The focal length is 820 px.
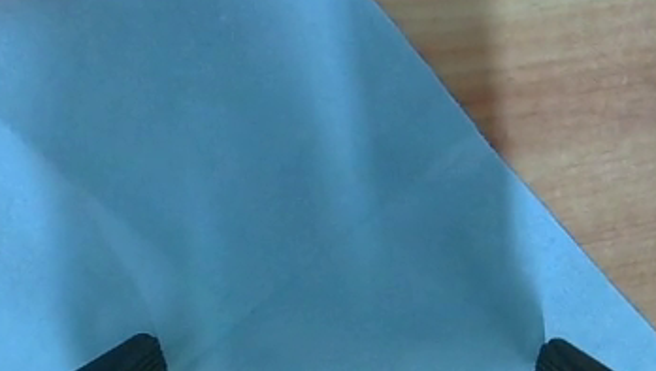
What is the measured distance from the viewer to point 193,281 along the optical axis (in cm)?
14.7

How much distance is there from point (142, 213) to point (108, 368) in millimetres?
30

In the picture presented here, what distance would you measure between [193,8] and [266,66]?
15mm

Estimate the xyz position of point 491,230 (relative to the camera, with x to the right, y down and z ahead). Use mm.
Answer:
(29, 8, 144)

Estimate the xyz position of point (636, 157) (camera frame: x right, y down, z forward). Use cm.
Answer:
(5.3, -0.5, 13.9)

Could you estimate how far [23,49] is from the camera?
0.436 feet

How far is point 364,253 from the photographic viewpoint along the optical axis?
145 mm

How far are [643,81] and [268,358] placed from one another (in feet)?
0.271

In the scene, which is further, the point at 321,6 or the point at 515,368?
the point at 515,368

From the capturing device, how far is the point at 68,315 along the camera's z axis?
0.149 meters

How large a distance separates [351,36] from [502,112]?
2.8 cm

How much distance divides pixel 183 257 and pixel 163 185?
1.4cm

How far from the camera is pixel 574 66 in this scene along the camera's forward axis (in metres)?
0.134

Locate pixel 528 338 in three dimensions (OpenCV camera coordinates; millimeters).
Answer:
(38, 29, 151)

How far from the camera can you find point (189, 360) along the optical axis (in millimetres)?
152

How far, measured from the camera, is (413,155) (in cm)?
13.9

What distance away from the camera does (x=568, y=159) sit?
0.457ft

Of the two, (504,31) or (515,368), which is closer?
(504,31)

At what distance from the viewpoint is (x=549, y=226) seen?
14.3cm

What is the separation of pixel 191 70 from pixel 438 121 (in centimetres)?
4.1
